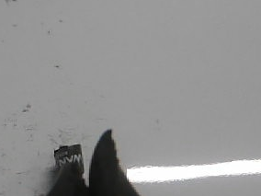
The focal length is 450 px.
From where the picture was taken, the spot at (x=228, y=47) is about fourteen inches away.
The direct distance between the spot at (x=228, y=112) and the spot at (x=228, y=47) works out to two inches.
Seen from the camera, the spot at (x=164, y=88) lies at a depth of fourteen inches.
